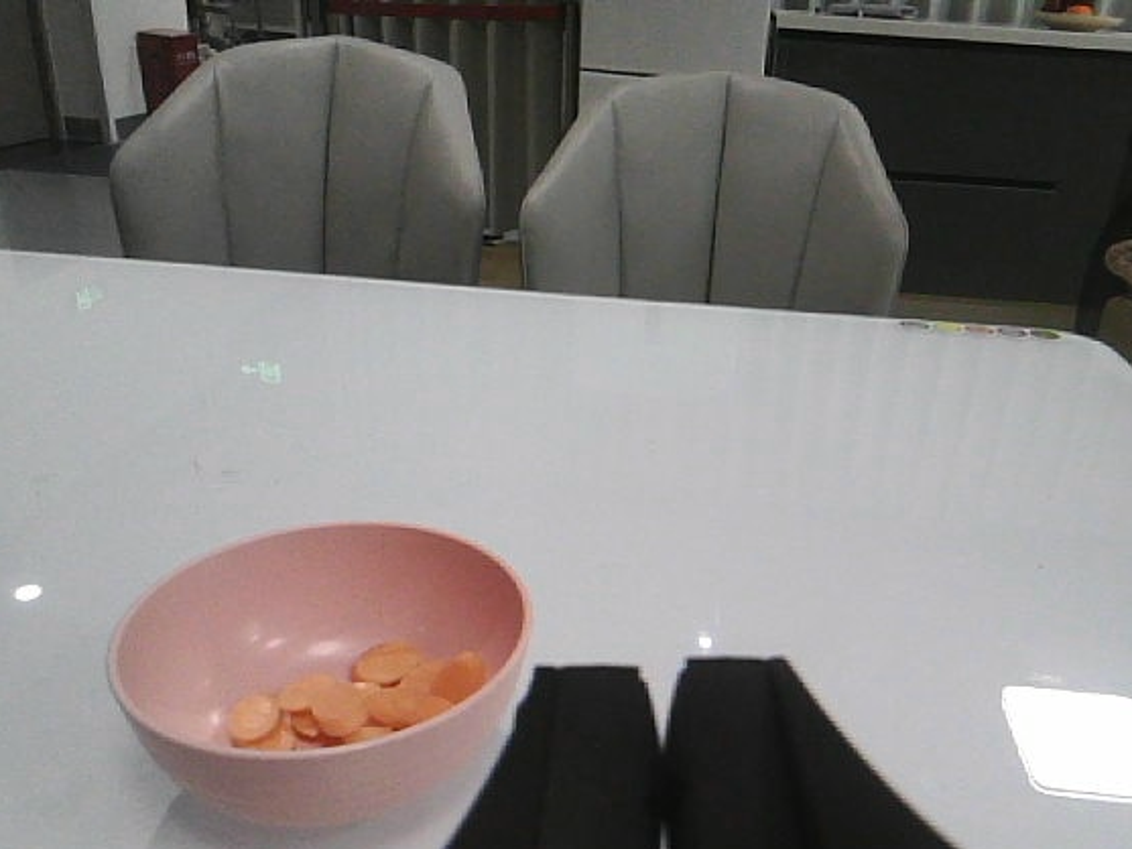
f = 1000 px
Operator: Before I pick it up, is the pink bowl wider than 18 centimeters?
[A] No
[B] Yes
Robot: [A]
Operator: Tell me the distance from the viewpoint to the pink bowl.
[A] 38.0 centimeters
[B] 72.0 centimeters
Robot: [A]
